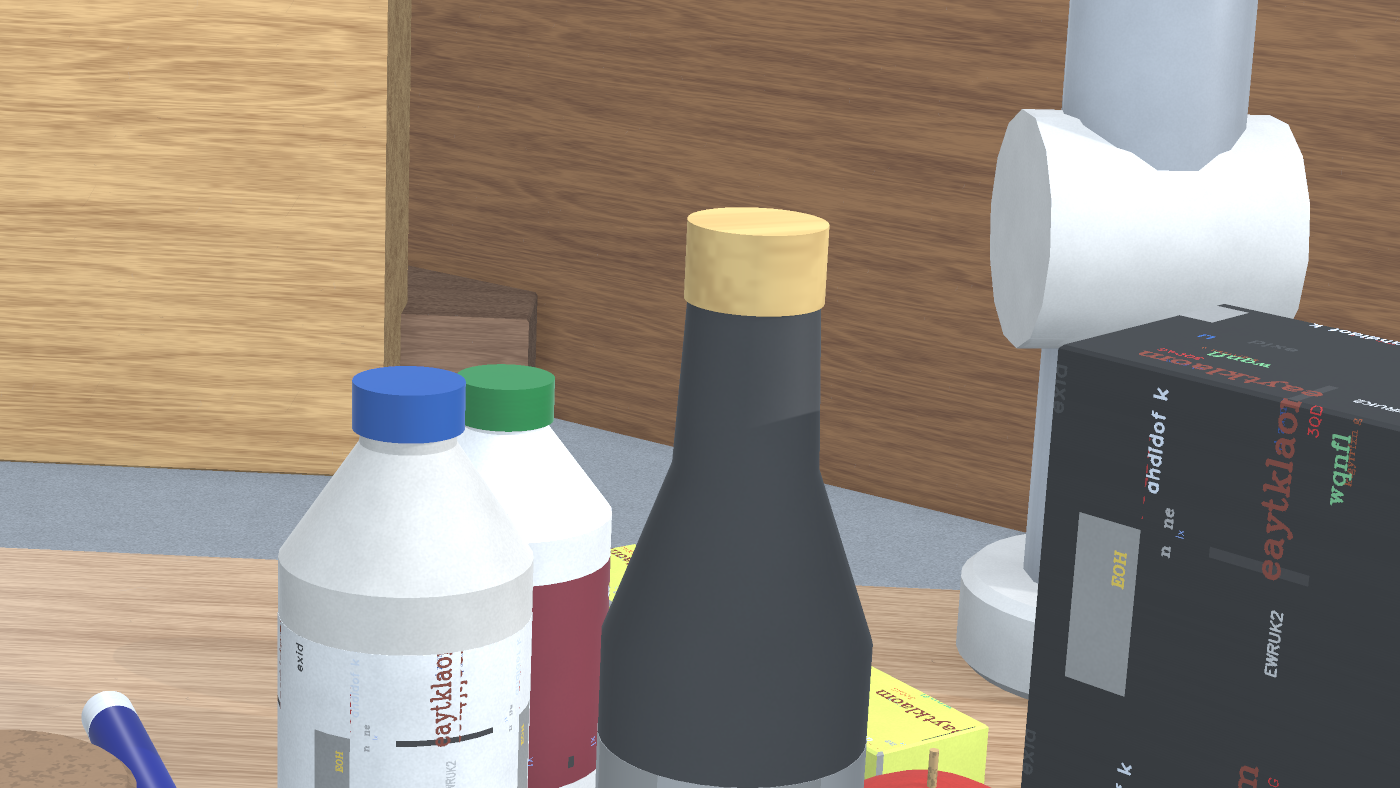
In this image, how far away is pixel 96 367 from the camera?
3694 mm

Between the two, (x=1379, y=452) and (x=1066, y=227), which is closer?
(x=1379, y=452)

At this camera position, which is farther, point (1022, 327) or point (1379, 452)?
point (1022, 327)

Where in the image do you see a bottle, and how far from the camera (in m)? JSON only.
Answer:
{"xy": [405, 608], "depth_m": 0.639}

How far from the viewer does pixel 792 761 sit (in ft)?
1.727

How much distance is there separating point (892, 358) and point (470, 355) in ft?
2.220

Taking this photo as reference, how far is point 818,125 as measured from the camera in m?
3.696

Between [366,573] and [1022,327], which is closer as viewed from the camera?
[366,573]

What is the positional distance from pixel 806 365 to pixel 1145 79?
1.169ft

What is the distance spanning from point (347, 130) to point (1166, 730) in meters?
3.191

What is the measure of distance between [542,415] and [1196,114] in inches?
10.07

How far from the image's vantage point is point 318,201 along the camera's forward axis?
3626 mm

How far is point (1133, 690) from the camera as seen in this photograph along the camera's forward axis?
501 millimetres

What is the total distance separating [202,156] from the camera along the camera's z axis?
3.609m

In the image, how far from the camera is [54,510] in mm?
3527

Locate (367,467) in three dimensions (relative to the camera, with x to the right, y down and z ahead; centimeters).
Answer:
(-8.7, 1.9, 65.2)

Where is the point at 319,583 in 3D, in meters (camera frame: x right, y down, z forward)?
(-0.099, 0.049, 0.644)

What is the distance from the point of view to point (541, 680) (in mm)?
748
